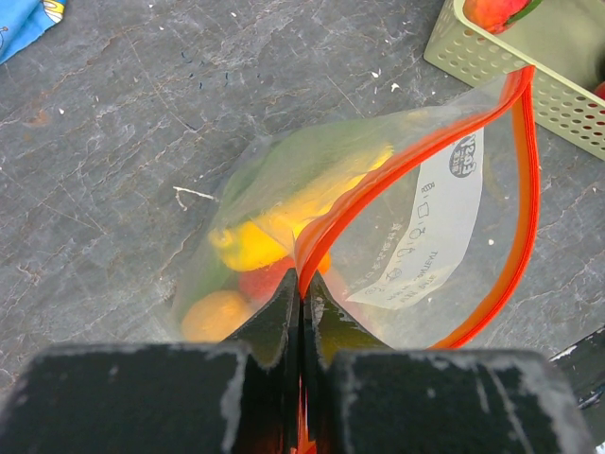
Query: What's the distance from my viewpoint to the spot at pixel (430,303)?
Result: ~392 millimeters
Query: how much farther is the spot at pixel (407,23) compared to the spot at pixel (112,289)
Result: ~73 millimeters
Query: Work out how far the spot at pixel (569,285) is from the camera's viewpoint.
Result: ~427 millimeters
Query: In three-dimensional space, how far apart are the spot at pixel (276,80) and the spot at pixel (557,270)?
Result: ~382 millimeters
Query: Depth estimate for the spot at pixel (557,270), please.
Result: ~425 millimeters
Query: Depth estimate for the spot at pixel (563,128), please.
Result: ~413 millimeters
